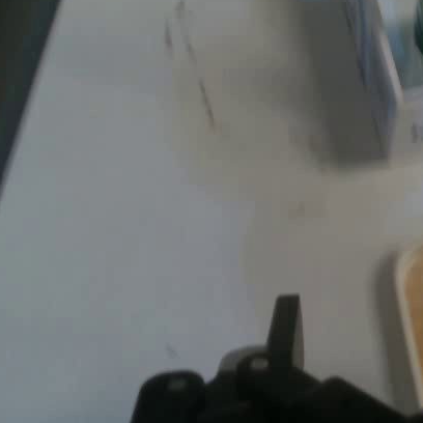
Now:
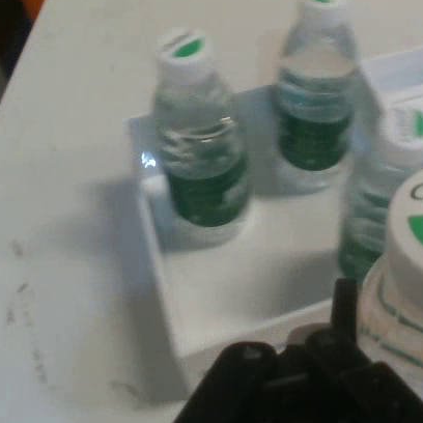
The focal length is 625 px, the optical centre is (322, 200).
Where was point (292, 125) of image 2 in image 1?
out of view
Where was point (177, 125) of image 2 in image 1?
out of view
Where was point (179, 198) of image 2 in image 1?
out of view
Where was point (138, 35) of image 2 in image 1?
out of view
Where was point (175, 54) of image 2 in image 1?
out of view
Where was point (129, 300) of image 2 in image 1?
[309, 35]
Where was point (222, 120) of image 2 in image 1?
out of view
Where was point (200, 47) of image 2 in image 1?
out of view
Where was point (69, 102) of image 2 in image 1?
out of view
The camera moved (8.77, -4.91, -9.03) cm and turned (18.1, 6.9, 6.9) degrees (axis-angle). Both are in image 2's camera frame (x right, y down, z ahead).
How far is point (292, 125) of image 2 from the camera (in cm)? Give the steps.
In image 1: out of view, so can't triangulate
Estimated depth ~ 48.5 cm
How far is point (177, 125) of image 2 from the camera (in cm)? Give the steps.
In image 1: out of view, so can't triangulate
Estimated depth ~ 40.7 cm
